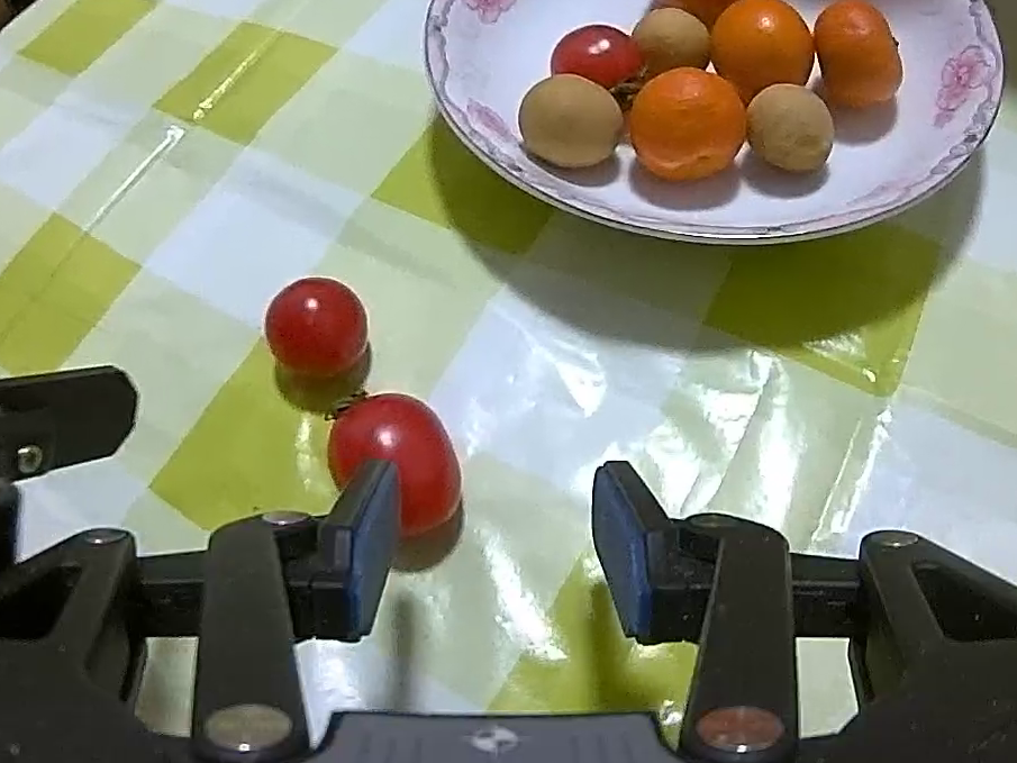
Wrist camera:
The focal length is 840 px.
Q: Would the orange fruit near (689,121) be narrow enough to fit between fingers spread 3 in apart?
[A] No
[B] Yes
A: [B]
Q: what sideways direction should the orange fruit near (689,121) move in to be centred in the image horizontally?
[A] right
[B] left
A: [B]
